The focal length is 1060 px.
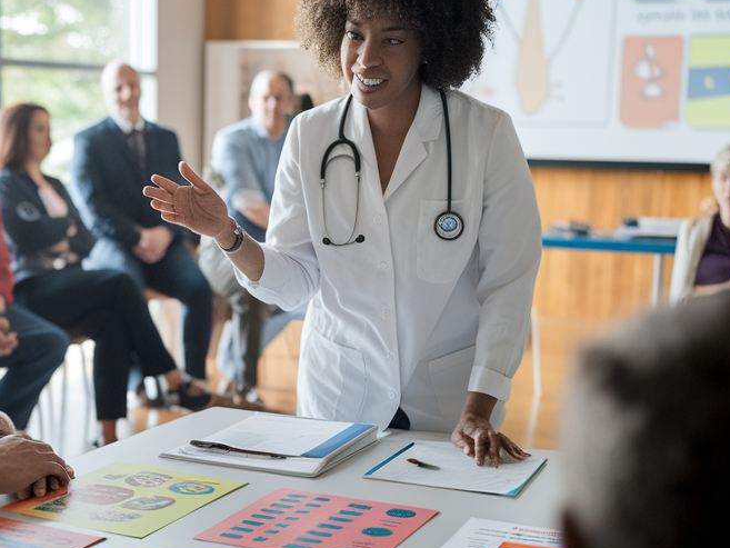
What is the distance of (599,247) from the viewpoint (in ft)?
17.0

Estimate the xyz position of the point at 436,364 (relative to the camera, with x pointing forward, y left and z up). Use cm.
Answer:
(218, -14, -18)

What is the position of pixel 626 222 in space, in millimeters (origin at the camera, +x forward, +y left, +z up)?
(5603, -1325, 258)

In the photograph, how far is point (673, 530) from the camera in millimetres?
580

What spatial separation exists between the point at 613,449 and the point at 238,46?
7021 millimetres

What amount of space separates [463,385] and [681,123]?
4.76 m

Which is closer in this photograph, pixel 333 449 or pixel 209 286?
pixel 333 449

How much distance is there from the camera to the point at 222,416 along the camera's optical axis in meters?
2.05

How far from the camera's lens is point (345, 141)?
225cm

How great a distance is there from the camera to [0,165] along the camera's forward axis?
4.40 metres

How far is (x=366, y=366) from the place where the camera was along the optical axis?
2.19 meters

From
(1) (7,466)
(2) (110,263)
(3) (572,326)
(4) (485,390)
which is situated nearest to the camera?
(1) (7,466)

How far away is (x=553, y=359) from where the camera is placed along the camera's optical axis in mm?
6148

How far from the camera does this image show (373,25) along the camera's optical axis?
2.17 metres

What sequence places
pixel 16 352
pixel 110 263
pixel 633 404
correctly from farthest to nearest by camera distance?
pixel 110 263 > pixel 16 352 > pixel 633 404

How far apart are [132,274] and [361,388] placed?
9.00 ft

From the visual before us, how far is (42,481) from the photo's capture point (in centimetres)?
152

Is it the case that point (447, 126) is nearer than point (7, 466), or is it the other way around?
point (7, 466)

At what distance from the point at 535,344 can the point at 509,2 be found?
246 centimetres

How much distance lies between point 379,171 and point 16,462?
1.05 meters

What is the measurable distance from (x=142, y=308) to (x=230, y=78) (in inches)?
133

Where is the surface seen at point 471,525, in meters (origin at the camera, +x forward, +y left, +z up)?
(1.47, -0.15, -0.34)

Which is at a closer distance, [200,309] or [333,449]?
[333,449]
